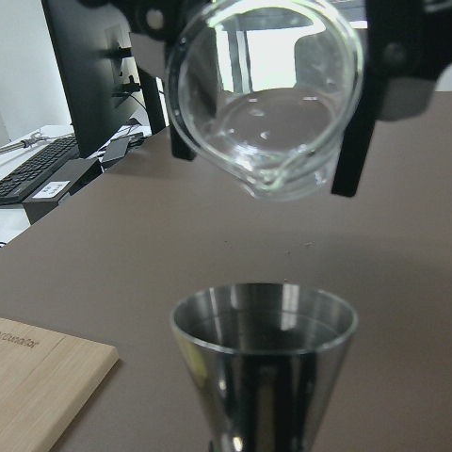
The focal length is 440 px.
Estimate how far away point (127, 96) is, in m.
1.124
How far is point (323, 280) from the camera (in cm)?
52.9
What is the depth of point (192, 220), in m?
0.691
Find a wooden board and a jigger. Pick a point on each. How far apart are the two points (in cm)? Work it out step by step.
Wooden board: at (8, 383), depth ≈ 41.9 cm
Jigger: at (250, 353), depth ≈ 9.5 cm
Difference across the image ≈ 24.6 cm
Depth difference = 41.9 − 9.5 = 32.4 cm
Total distance = √(difference across the image² + depth difference²) = √(24.6² + 32.4²) = 40.7 cm
